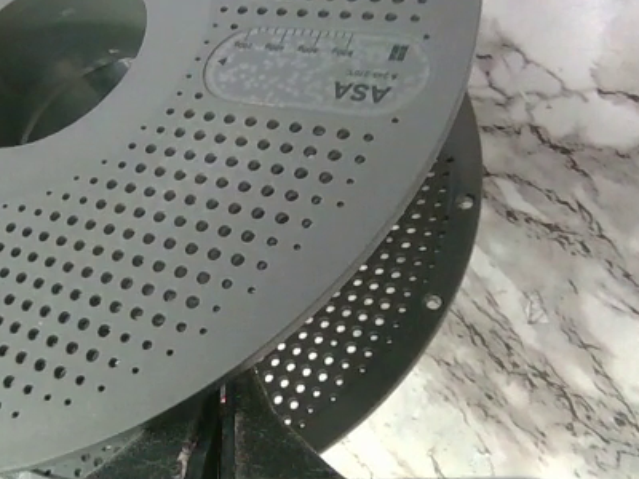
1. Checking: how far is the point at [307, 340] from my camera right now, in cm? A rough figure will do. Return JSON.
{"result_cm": 17}
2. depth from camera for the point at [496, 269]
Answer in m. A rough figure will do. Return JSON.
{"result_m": 0.22}
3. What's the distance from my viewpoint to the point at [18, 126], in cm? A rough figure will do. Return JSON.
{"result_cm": 16}
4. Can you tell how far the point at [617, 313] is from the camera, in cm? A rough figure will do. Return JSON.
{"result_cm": 20}
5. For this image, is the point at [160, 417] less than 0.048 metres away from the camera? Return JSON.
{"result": false}
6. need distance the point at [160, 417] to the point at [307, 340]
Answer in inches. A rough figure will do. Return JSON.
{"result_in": 3}
